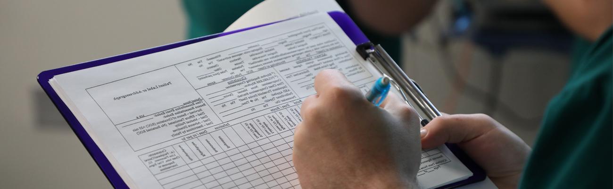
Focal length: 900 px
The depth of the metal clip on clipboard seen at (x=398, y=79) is 0.913 m.
